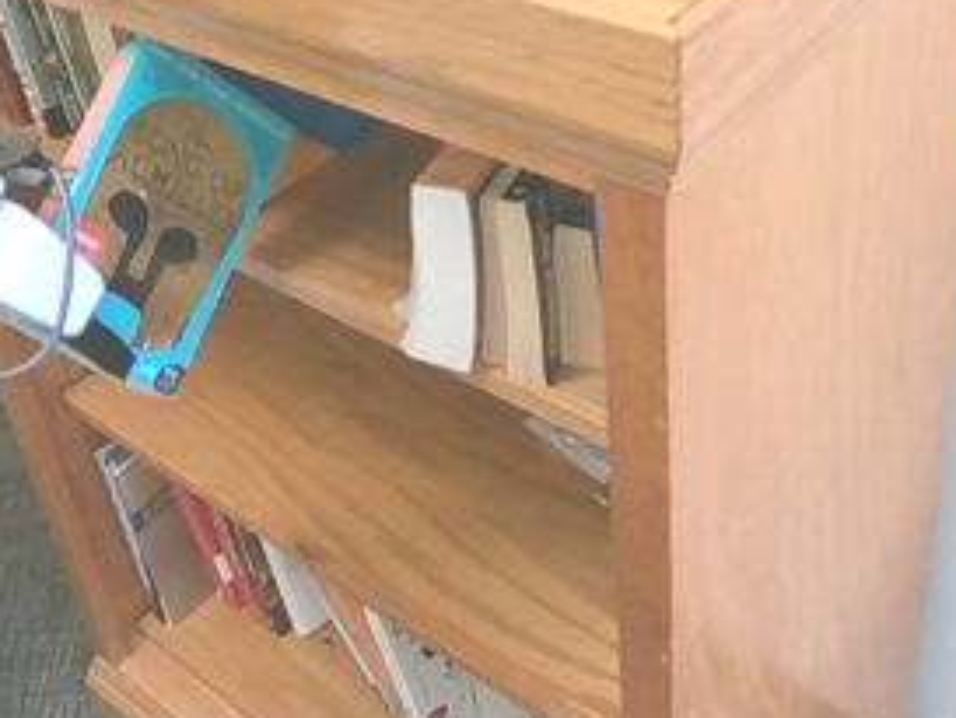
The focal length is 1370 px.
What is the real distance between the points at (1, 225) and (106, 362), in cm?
16.9
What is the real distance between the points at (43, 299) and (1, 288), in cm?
2.4
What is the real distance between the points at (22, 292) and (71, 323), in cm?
3.5
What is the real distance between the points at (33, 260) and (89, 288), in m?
0.037
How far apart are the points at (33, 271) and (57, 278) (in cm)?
1.5
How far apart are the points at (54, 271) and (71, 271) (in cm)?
1.1
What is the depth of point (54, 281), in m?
0.731
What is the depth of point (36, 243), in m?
0.725
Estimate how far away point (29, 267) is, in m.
0.723
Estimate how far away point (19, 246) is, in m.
0.720
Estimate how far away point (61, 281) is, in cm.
73.4
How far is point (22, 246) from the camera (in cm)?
72.1
